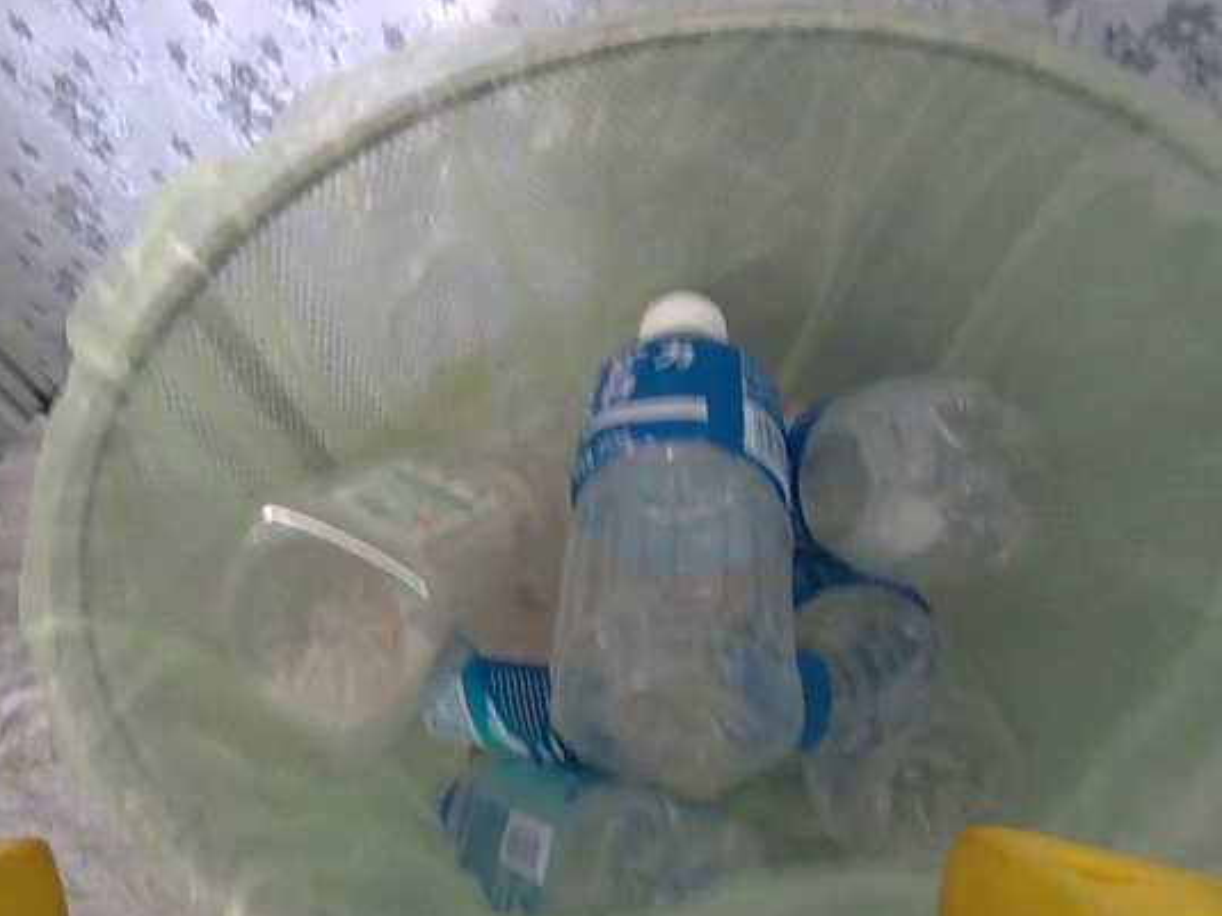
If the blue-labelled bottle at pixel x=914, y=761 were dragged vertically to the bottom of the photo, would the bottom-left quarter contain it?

no

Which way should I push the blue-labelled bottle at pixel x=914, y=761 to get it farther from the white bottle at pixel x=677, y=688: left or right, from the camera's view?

right

